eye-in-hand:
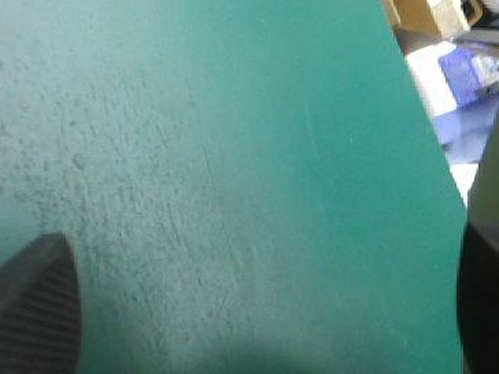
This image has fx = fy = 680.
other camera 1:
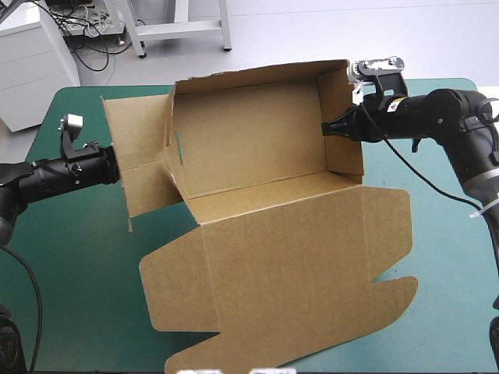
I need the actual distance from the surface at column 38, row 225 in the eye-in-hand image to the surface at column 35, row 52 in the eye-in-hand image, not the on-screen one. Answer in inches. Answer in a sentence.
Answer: The surface at column 38, row 225 in the eye-in-hand image and the surface at column 35, row 52 in the eye-in-hand image are 4.3 in apart.
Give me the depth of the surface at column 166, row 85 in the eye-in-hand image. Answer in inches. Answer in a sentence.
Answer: The surface at column 166, row 85 in the eye-in-hand image sits 19.6 in from the camera.
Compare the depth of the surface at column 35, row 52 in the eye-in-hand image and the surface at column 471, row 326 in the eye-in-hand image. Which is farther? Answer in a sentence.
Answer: In terms of distance to the camera, between the surface at column 35, row 52 in the eye-in-hand image and the surface at column 471, row 326 in the eye-in-hand image the larger belongs to the surface at column 35, row 52 in the eye-in-hand image.
